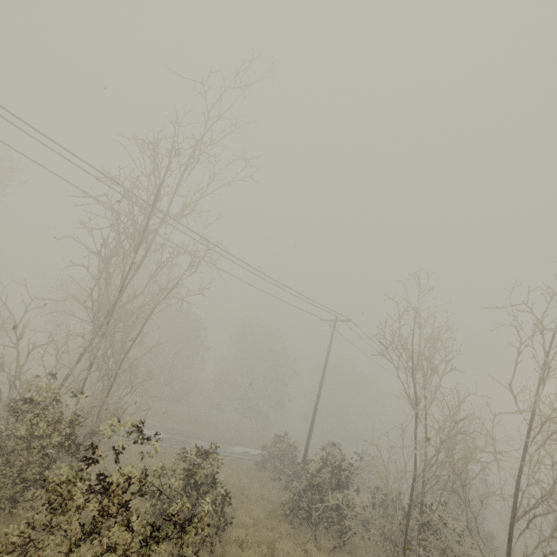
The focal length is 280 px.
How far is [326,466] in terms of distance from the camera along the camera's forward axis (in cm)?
1385

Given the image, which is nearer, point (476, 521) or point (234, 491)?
point (476, 521)

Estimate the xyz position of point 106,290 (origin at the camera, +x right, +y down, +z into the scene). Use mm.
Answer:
(-7647, 523, 12391)

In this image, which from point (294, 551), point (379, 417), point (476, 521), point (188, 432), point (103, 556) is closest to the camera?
point (103, 556)

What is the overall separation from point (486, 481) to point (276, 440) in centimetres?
1648

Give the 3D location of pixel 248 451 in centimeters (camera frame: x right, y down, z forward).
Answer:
(-286, 1643, 2648)

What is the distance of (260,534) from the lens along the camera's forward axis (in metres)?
10.3

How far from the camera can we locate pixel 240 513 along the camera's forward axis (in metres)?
11.5

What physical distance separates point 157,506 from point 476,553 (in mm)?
8701

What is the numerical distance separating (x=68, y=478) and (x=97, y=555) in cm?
116

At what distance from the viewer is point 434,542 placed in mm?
7668

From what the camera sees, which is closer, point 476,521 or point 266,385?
point 476,521

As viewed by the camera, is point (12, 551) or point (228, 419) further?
point (228, 419)

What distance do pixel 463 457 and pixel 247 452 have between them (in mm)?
22125

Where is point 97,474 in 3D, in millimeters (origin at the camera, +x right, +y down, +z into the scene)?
(-2965, 3207, 4551)

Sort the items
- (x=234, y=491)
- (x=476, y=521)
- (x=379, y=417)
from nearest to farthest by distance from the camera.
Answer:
(x=476, y=521), (x=234, y=491), (x=379, y=417)

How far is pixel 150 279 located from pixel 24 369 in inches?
1310
